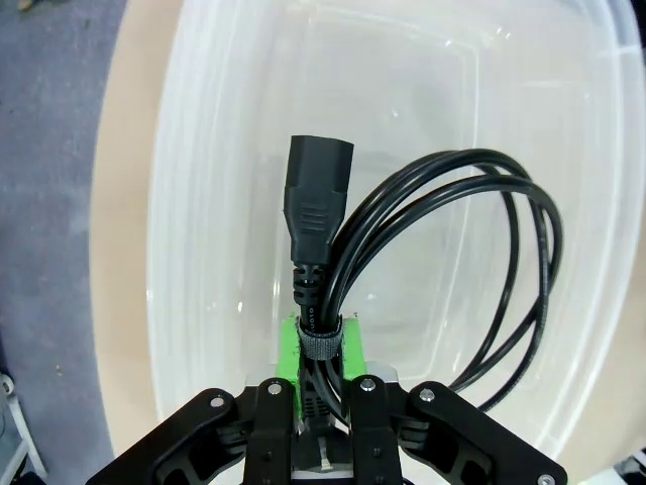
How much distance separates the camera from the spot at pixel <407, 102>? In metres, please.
~0.214 m

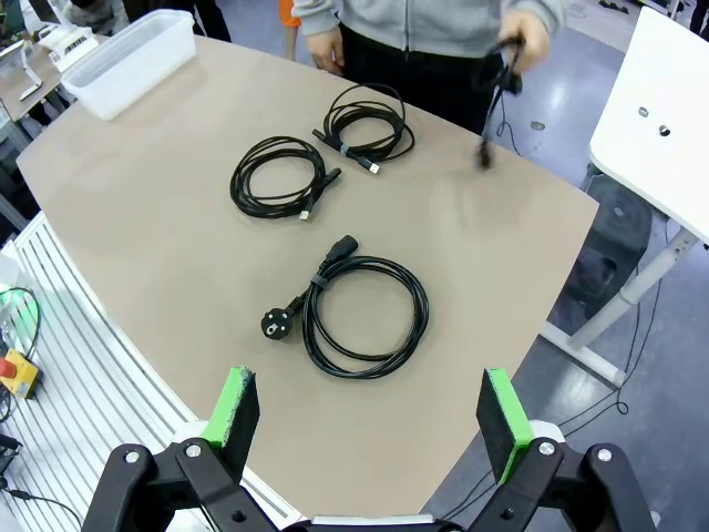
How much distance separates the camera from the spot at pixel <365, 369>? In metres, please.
~0.457 m

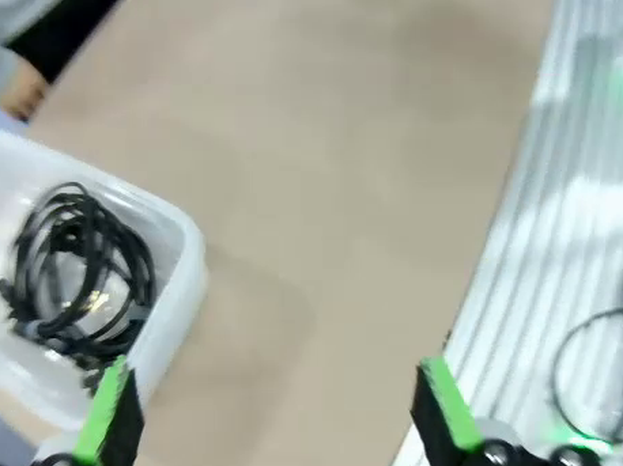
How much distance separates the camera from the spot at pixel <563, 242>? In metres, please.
~0.627 m

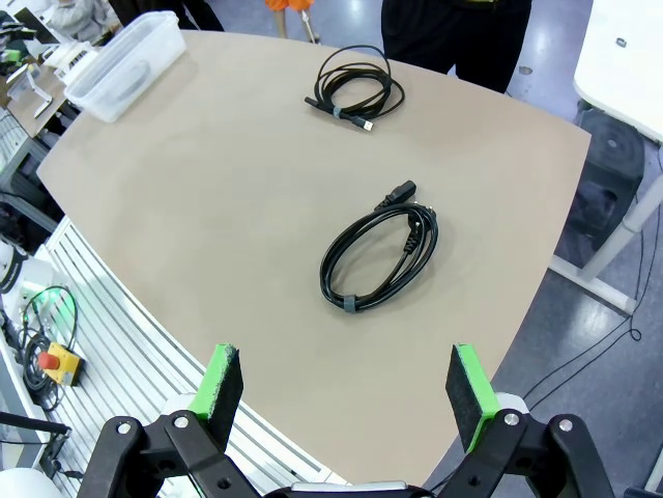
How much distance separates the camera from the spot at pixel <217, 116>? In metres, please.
~0.672 m

